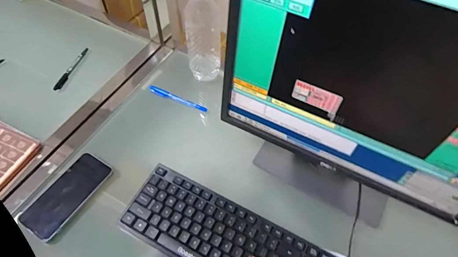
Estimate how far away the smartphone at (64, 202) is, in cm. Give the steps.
Opposite edges: (29, 231), (101, 160)
Physical size across the line of sight: about 18.0 cm
Size in pixels = sqrt((101 - 29)^2 + (231 - 160)^2) = 101 px
Focal length: about 310 px
Distance from the camera = focal length * physical size / size in pixels = 310 * 18.0 / 101 = 55.2 cm
